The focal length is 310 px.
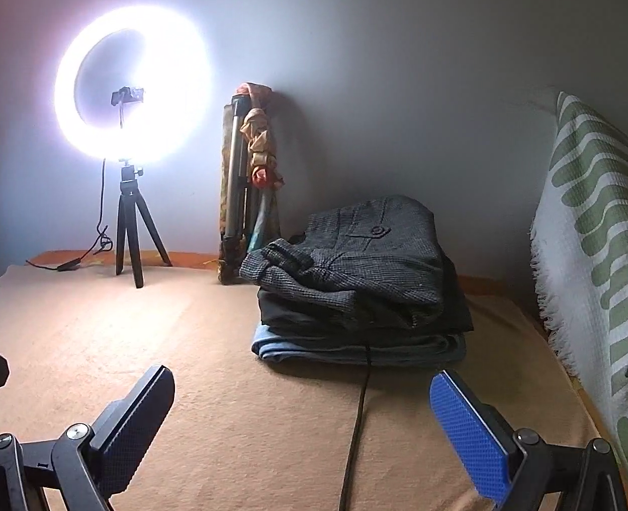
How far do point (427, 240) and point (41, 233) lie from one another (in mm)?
939

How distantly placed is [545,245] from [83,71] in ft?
2.791

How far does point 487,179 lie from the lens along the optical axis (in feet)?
1.616

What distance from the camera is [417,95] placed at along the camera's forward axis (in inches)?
17.84

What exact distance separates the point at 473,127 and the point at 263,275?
440 mm

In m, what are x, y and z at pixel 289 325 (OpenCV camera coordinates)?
(-0.026, 0.074, 0.322)

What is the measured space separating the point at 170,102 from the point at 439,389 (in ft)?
1.915

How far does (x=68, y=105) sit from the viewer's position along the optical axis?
1.155 ft

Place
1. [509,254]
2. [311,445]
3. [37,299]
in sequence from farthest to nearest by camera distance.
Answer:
[509,254]
[37,299]
[311,445]

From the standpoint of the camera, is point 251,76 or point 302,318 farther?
point 251,76

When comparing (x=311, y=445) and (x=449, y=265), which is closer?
(x=311, y=445)

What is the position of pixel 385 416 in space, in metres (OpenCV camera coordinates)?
(0.072, 0.156, 0.270)

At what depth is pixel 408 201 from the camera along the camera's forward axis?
0.446 metres

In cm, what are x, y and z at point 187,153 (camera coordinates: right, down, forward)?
(-23.0, -19.2, 51.7)

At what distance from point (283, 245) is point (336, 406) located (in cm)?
17.9

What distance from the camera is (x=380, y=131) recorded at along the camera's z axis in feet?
1.591

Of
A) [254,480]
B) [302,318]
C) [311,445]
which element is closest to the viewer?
[254,480]

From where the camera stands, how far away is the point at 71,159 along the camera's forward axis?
1.759 feet

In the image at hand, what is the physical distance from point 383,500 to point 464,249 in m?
0.482

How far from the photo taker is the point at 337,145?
0.502 m

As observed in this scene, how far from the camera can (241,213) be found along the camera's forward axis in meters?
0.480

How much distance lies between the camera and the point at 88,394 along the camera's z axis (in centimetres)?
24.7

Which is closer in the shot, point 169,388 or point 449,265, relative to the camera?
point 169,388
